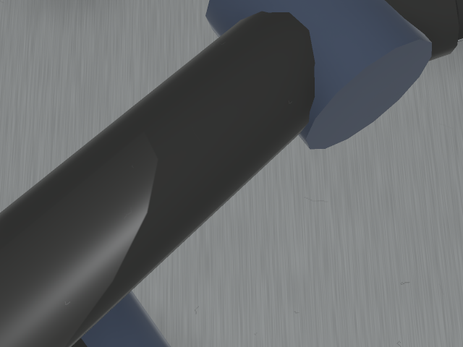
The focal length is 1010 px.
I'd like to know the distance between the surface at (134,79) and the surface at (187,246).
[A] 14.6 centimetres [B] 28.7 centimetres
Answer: A
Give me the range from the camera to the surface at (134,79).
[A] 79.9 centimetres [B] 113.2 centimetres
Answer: A
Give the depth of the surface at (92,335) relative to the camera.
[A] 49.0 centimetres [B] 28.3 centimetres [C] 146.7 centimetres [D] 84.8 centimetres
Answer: A
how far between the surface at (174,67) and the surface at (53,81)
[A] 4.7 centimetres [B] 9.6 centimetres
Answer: B
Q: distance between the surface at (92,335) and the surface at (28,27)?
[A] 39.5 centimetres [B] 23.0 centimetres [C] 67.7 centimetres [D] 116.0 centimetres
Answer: A
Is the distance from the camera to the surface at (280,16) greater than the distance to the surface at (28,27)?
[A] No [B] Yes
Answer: A
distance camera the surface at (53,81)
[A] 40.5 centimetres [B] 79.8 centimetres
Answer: B
